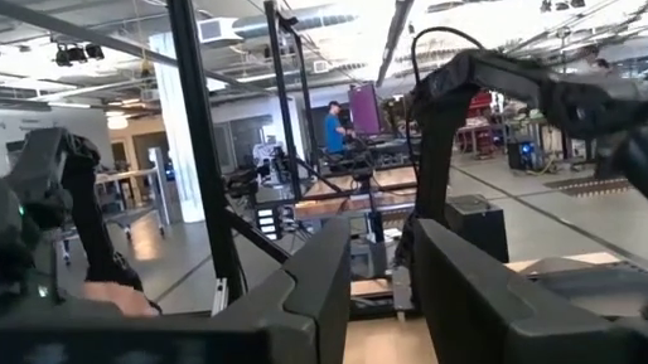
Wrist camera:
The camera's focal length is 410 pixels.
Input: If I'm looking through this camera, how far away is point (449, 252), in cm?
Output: 8.5 cm from the camera.
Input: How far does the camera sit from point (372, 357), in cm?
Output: It's about 61.4 cm away.
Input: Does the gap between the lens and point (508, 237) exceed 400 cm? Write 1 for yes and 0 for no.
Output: 0
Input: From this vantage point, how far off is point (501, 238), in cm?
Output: Around 234.6 cm.
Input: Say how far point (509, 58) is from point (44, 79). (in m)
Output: Around 6.222 m.
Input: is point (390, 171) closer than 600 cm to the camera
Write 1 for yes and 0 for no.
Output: 1
